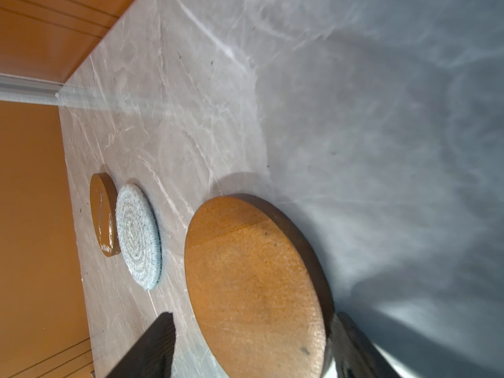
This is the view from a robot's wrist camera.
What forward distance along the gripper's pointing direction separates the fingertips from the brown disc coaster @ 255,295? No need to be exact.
1 in

